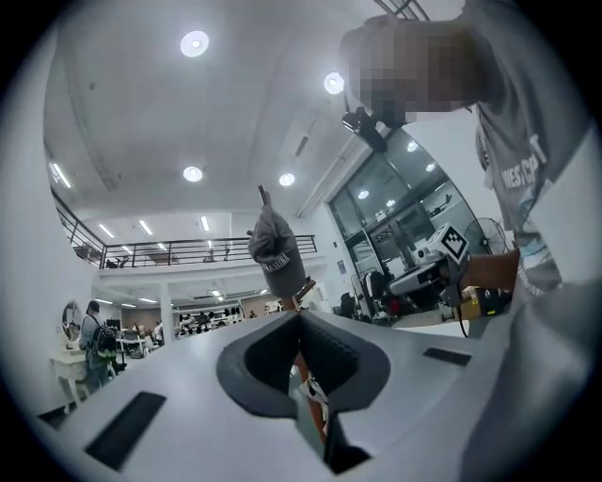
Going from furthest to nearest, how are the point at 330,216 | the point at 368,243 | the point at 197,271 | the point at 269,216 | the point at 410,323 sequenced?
1. the point at 330,216
2. the point at 368,243
3. the point at 197,271
4. the point at 410,323
5. the point at 269,216

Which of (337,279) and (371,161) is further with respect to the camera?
(337,279)

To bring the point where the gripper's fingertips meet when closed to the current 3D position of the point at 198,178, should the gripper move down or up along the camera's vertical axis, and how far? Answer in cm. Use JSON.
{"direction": "up", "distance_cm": 179.6}

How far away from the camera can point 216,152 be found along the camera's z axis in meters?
3.636

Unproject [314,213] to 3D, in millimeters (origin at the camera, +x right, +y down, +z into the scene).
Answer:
(684, -1184, 5894)

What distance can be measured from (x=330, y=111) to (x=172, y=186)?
17.941 ft

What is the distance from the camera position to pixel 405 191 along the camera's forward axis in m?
2.980

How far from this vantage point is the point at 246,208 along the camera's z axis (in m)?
5.493

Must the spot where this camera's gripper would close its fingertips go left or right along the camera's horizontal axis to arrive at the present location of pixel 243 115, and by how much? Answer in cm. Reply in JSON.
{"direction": "left", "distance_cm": 151.7}

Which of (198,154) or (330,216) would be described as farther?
(330,216)

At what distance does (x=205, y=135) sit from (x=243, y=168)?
1.666m

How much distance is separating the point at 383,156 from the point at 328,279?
4.519m

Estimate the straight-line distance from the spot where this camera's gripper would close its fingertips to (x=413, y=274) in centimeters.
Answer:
24.3

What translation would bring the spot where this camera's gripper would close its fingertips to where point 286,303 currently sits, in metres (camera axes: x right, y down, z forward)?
(-0.042, 0.126, 0.279)

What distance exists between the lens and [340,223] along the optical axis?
5163 millimetres

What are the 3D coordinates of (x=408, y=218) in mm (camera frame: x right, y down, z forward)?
(2702, -550, 2955)

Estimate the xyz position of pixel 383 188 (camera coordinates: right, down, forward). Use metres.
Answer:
(2.406, -1.492, 3.549)

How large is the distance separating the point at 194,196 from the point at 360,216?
5958 mm

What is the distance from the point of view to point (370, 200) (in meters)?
3.973

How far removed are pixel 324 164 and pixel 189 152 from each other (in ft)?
14.402

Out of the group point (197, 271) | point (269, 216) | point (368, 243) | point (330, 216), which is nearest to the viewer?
point (269, 216)

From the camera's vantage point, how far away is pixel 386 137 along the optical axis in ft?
10.366

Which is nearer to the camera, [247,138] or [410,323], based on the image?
[410,323]

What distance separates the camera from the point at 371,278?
11.017 feet

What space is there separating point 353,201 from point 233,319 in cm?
542.2

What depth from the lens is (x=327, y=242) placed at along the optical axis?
17.303 ft

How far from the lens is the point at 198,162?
142.34 inches
